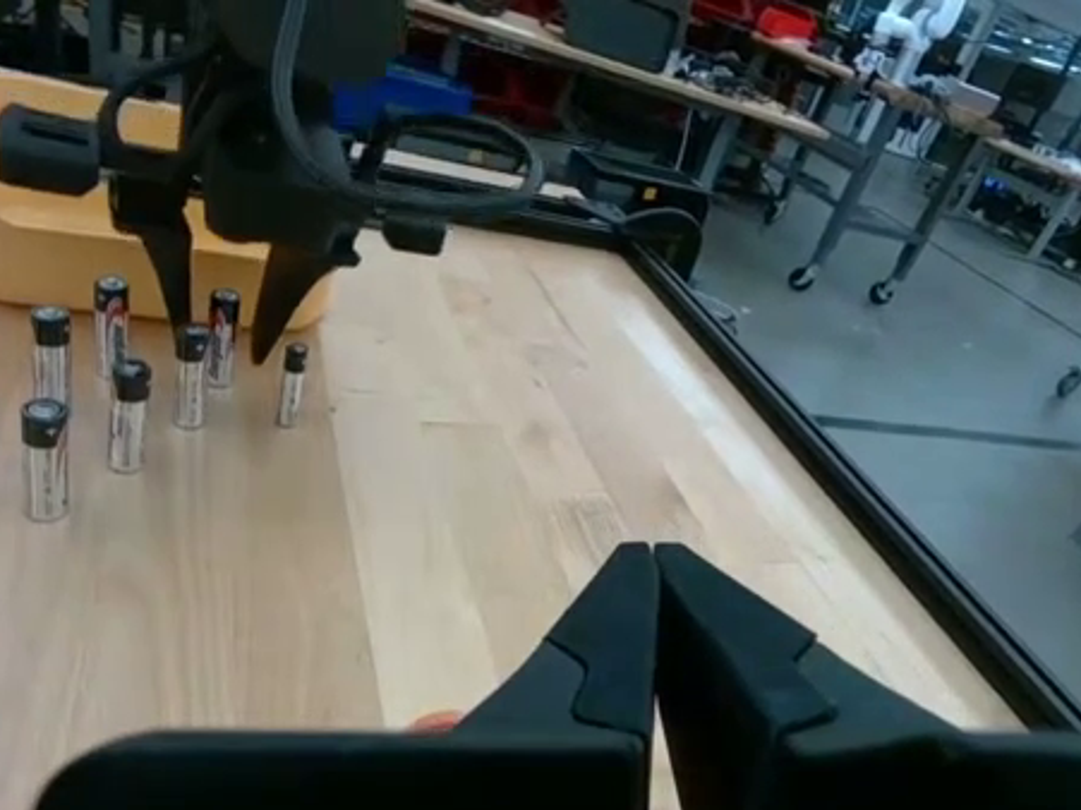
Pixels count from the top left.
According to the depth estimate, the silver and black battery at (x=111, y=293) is 34.4 centimetres from the camera.
